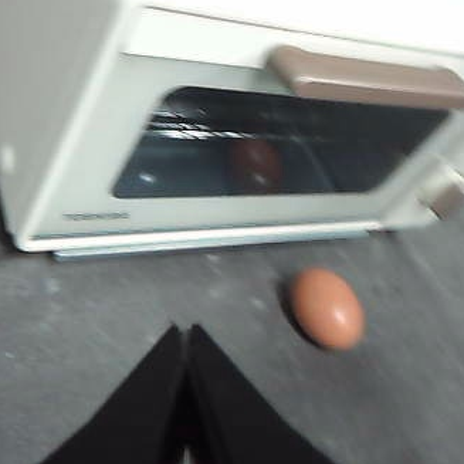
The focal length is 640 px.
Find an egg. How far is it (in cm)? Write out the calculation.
Location: (329, 310)
Edges: (306, 269), (345, 347)
Apparent size = √((345 − 306)² + (347 − 269)²) = 87 px
Actual size ≈ 6.1 cm
Distance = focal length × actual size / apparent size = 640 × 6.1 / 87 = 44.9 cm
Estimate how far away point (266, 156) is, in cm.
53.7
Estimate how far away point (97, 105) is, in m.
0.290
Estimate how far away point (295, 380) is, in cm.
42.5
